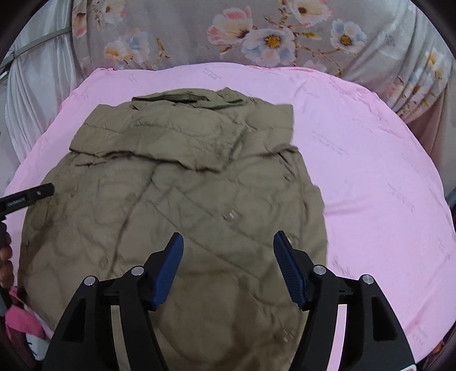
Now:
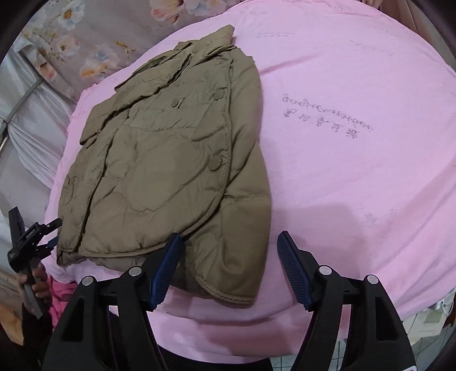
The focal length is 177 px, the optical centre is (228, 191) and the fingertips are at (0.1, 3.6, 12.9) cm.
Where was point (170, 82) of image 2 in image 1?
[223, 168]
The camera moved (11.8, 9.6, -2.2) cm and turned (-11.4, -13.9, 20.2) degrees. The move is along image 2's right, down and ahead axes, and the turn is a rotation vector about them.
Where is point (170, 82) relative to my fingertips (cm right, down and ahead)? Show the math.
Match in image 1: (223, 168)
Lens distortion: too large to triangulate
Depth by eye ≈ 23.8 cm
Right of the camera ≈ -9.6 cm
Down from the camera ≈ -17.9 cm
From the fingertips = (right, down, depth) - fingertips = (-9.6, -17.9, 23.8) - (0.1, 3.6, 12.9) = (-9.7, -21.5, 10.9) cm
Between the fingers? no
